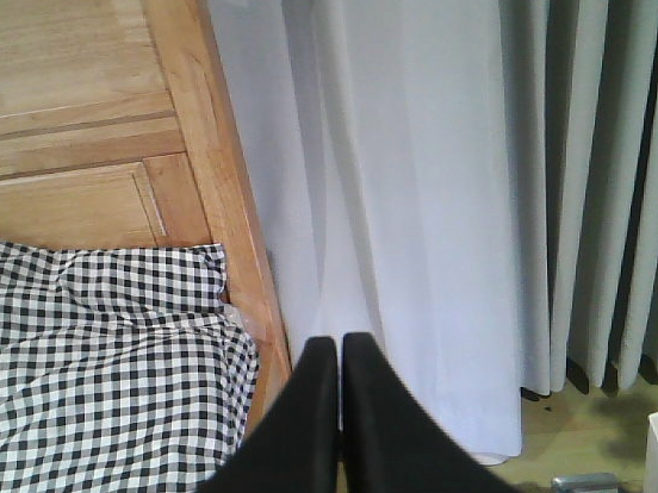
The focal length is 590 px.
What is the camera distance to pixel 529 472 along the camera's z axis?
1.18 meters

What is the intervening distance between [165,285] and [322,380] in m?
0.80

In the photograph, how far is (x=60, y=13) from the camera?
0.73 m

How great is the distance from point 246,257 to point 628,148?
2.183 feet

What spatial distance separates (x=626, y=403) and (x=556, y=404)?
0.14 metres

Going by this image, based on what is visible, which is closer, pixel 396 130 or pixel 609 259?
pixel 396 130

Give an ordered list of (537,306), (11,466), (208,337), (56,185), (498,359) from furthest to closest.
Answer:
(537,306) → (498,359) → (56,185) → (208,337) → (11,466)

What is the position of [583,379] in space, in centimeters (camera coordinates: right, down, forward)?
(57.0, 29.7, 133.9)

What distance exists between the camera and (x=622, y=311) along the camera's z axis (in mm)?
1192

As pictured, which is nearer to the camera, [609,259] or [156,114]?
[156,114]

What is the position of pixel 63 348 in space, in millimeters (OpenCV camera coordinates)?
(-339, 130, 768)

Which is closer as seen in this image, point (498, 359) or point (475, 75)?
point (475, 75)

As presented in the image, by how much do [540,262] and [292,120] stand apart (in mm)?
538

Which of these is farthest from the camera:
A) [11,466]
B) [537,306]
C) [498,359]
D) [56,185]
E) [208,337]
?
[537,306]

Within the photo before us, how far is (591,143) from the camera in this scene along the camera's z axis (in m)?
1.05

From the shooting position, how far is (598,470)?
115.8cm

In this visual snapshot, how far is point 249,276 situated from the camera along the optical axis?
2.989 ft

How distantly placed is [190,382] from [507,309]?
551 millimetres

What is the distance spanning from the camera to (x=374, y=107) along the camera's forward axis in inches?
33.68

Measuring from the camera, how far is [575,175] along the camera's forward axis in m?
1.02

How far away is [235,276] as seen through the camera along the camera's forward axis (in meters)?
0.91

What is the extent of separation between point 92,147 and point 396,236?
466mm

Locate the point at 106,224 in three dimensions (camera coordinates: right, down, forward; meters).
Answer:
(-0.330, -0.033, 0.884)
